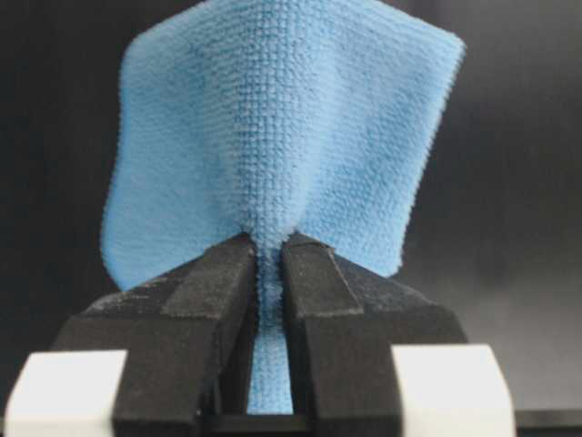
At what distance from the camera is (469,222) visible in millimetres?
339

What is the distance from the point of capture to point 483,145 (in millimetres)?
334

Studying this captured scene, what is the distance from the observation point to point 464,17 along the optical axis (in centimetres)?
32.0

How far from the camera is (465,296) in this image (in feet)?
1.11

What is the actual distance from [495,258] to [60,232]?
259mm

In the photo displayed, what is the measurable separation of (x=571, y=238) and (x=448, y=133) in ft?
0.31

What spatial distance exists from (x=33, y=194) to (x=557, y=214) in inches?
12.26

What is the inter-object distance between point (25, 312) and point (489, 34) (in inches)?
12.45

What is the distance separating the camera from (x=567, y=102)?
324 mm

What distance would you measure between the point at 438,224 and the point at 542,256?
63mm

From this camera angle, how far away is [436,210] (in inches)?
13.38

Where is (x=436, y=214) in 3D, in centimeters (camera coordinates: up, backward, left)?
(0.0, -34.0, -9.1)

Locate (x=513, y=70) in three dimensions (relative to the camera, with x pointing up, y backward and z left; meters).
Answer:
(0.080, -0.322, -0.130)

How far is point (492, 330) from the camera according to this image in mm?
339

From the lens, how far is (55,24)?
0.34m

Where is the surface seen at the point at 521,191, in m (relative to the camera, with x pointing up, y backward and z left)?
(0.013, -0.335, -0.140)

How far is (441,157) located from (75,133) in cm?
21.7

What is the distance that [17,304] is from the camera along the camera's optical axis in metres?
0.35
